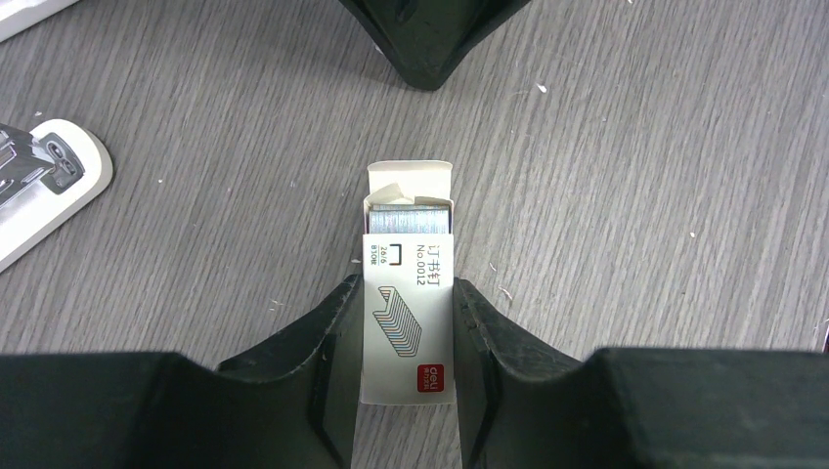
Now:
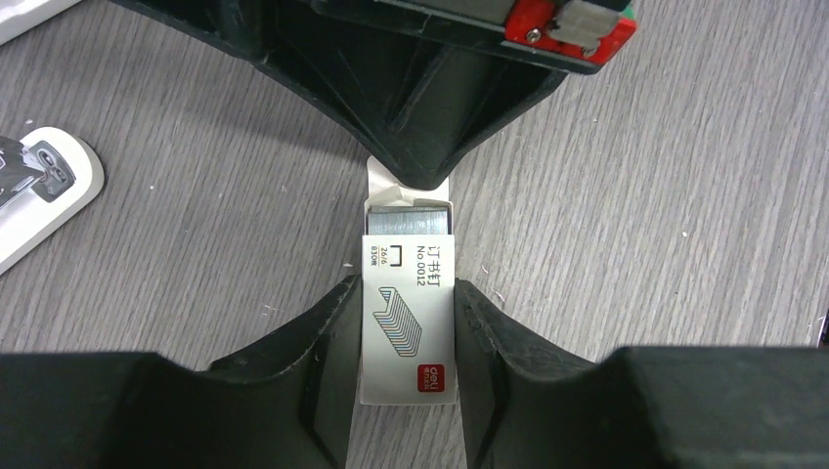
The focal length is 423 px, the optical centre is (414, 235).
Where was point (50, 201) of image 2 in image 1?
[59, 193]
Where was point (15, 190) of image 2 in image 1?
[24, 181]
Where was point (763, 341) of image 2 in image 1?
[770, 342]
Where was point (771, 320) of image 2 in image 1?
[778, 322]
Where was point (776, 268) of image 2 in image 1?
[783, 269]
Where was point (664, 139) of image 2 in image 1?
[673, 139]
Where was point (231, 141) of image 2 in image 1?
[240, 136]
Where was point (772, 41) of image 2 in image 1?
[782, 43]
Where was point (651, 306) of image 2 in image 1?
[658, 306]
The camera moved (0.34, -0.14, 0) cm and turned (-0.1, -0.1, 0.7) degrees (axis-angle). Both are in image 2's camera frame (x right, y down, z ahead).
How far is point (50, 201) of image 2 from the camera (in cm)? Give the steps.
Same point in image 1: (59, 193)
Lens distortion: small
Corrected for the turn = (59, 193) rotated by (0.1, 0.1, -0.7) degrees = (60, 197)
Disparity in x = 60 - 50 = 10 px
Pixels from centre = 60 - 414 = -354 px
Depth = (focal length * move right - pixels from centre * move ahead) / disparity = (423 * 0.34 - (-354) * 0) / 10 = (143.82 - 0) / 10 = 143.82 / 10 = 14.4 cm
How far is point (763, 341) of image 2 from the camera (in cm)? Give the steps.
Same point in image 1: (770, 342)
Lens distortion: small
Corrected for the turn = (770, 342) rotated by (0.1, 0.1, -0.7) degrees = (772, 337)
Disparity in x = 772 - 763 = 9 px, too small to triangulate
Depth by eye ≈ 15.2 cm
